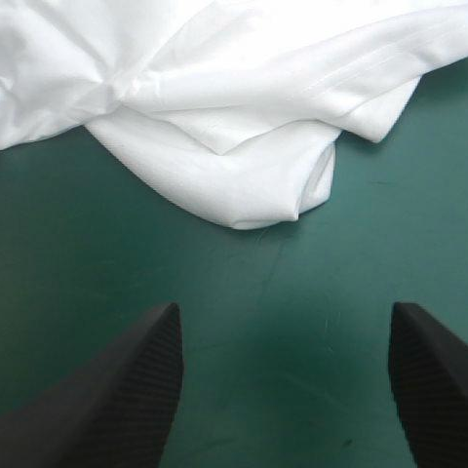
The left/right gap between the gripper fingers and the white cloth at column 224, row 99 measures 0.029 meters left.
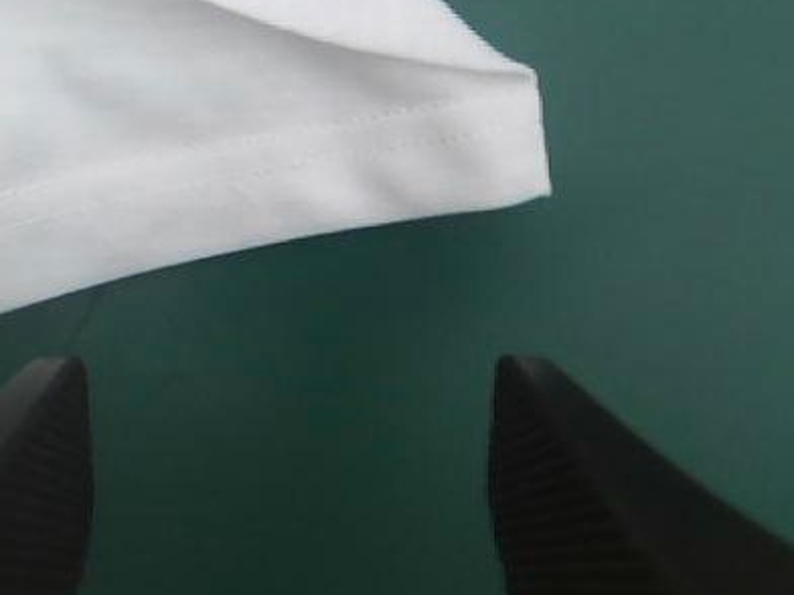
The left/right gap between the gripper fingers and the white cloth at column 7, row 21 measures 0.050 meters left.
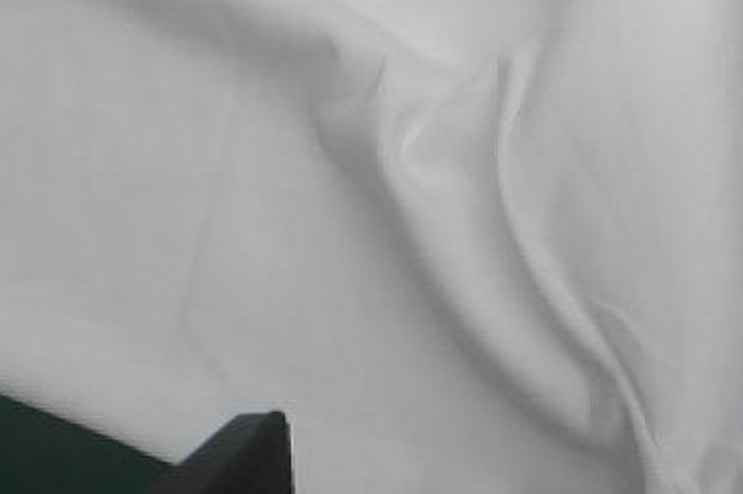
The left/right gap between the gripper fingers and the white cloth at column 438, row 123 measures 0.018 meters left.
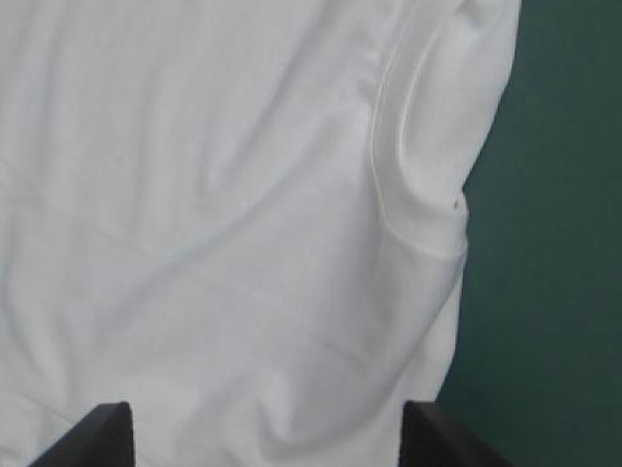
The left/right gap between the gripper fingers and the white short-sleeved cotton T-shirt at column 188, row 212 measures 0.036 meters left.
